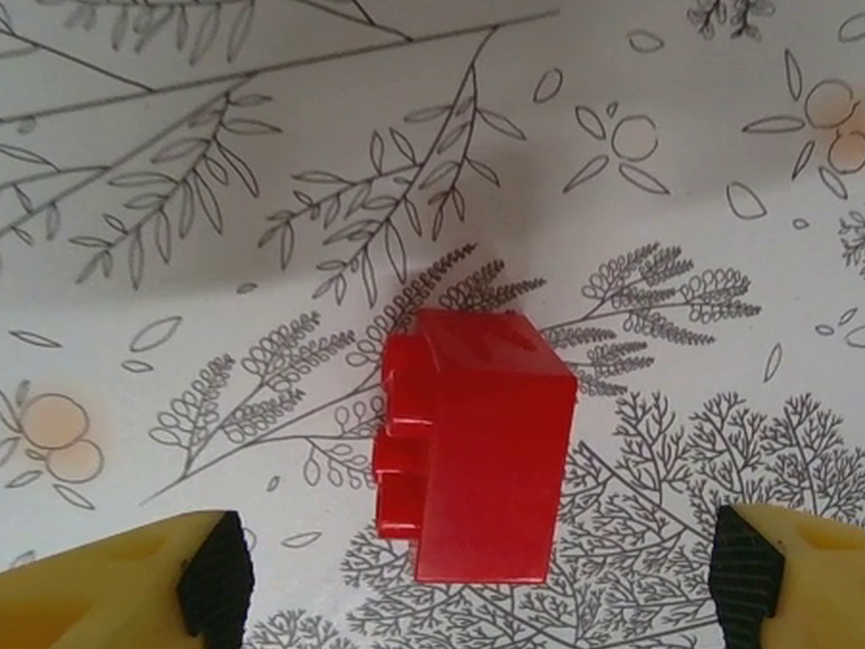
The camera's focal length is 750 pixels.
How far does the red lego brick sit to either side of the jaws in millimetres? Left: 1 mm.
What is the depth gap between the gripper fingertips and the red lego brick, along the approach direction only in millimetres? 11 mm.
